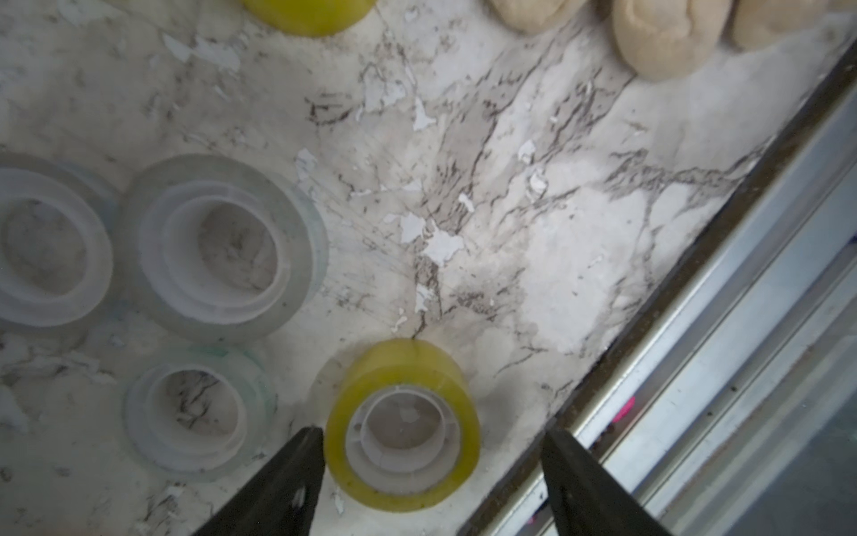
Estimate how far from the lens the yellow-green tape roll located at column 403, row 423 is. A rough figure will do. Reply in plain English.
11 centimeters.
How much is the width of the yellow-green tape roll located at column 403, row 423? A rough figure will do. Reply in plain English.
Around 5 centimeters, I'd say.
